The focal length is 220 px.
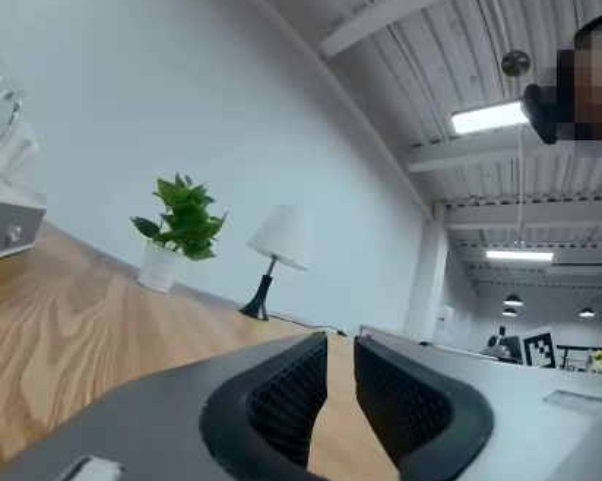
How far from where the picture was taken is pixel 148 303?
14.27 inches

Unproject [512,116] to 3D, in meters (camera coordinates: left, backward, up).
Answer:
(-1.532, -1.031, 0.892)

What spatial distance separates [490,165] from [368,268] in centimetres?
201.4

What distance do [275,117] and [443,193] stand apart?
2791mm

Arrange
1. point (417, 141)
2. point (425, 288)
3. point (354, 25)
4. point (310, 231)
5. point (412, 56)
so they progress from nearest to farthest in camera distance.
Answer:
point (310, 231)
point (354, 25)
point (412, 56)
point (417, 141)
point (425, 288)

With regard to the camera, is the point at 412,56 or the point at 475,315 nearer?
the point at 412,56

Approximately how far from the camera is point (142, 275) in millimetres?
456

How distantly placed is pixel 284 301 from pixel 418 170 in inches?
86.48

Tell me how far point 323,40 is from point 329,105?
56.0 cm

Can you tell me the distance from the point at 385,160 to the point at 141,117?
220.7cm

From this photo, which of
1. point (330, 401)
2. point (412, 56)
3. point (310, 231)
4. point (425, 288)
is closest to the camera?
point (330, 401)

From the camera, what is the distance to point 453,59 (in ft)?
4.116

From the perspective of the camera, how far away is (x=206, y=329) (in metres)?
0.379

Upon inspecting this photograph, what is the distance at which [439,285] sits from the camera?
2.712 m

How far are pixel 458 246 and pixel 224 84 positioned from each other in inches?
173.85

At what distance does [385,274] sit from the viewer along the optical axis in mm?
2329

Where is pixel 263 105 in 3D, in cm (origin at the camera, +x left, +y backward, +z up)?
(27.1, -133.3, 89.8)

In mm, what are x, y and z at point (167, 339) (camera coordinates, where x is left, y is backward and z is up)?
(175, -263, -131)

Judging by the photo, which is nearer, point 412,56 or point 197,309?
point 197,309

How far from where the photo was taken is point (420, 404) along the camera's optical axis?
2.23 inches

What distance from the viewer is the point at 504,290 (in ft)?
10.114

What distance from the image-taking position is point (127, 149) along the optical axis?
36.47 inches

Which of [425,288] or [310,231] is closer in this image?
[310,231]
